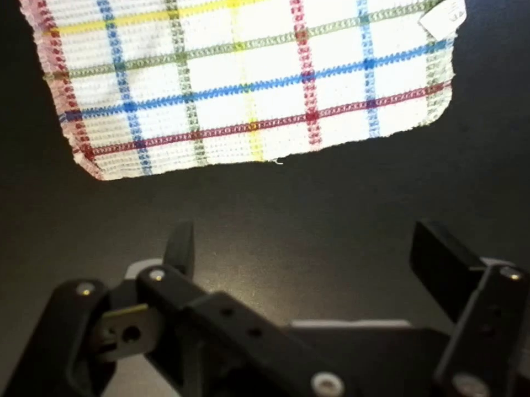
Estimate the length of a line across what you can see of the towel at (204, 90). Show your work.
Physical size ≈ 28.8 cm
Edges: (51, 90), (452, 90)
Size in pixels = 452 - 51 = 401 px
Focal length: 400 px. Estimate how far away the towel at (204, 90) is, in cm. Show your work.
Distance = focal length × physical size / size in pixels = 400 × 28.8 / 401 = 28.7 cm
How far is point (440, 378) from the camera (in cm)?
7.5
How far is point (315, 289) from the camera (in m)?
0.372
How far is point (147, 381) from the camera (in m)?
0.409
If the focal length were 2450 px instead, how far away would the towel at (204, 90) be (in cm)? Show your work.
Distance = focal length × physical size / size in pixels = 2450 × 28.8 / 401 = 176.0 cm
